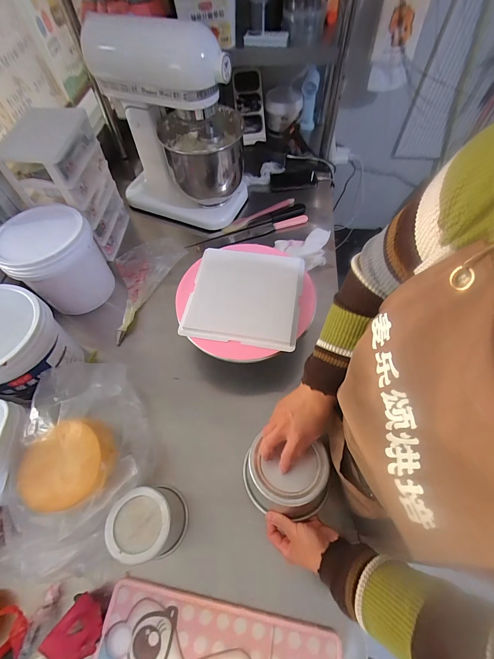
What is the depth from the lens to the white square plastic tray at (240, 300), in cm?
60.0
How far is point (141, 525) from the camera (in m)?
0.451
